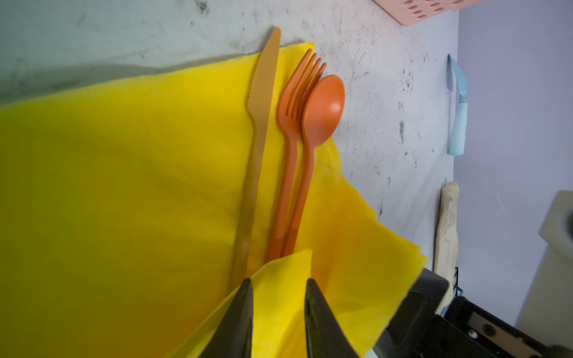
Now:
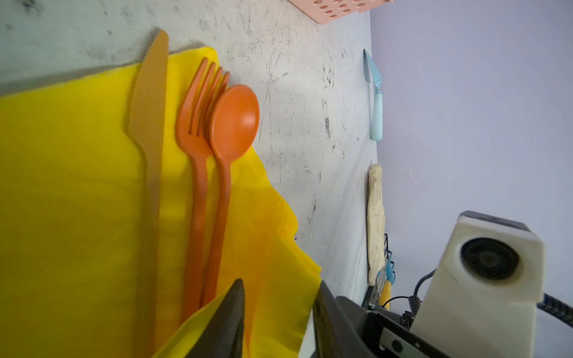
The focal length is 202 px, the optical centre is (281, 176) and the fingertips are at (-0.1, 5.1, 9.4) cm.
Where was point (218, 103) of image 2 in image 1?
[314, 90]
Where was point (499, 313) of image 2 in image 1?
out of view
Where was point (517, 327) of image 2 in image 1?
out of view
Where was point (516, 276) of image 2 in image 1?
out of view
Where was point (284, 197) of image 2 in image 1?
[356, 189]
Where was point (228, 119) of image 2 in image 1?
[319, 106]
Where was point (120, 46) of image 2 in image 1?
[248, 39]
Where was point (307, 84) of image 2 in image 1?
[386, 85]
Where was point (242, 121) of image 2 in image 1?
[330, 109]
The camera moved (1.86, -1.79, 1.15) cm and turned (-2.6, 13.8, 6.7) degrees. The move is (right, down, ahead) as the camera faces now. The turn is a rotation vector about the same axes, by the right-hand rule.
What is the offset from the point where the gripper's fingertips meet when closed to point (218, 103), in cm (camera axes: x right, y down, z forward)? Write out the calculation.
In image 1: (314, 90)
Lens distortion: small
With the camera's turn undone = (314, 90) rotated by (2.6, -13.8, -6.7) degrees = (254, 79)
Parallax in x = 254 - 218 = 36 px
Pixels from centre = 254 - 281 = -27 px
Depth = (focal length * move right - pixels from centre * move ahead) / parallax = (202 * 1.86 - (-27) * 1.15) / 36 = (375.72 - (-31.05)) / 36 = 406.77 / 36 = 11.3 cm
Right of the camera ~ -3.5 cm
Down from the camera ~ -3.8 cm
Offset = (right, down, depth) - fingertips = (-3.5, -3.8, 11.3) - (-0.1, 5.1, 9.4) = (-3.4, -8.9, 1.9) cm
Between the fingers? no
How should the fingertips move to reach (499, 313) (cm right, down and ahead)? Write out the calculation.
In image 1: out of view, so can't triangulate
Depth by eye ~ 10.2 cm
Right of the camera ~ 11.1 cm
Down from the camera ~ 6.5 cm
Offset = (right, down, depth) - fingertips = (11.1, 6.5, 10.2) - (-0.1, 5.1, 9.4) = (11.2, 1.4, 0.8) cm
Between the fingers? no
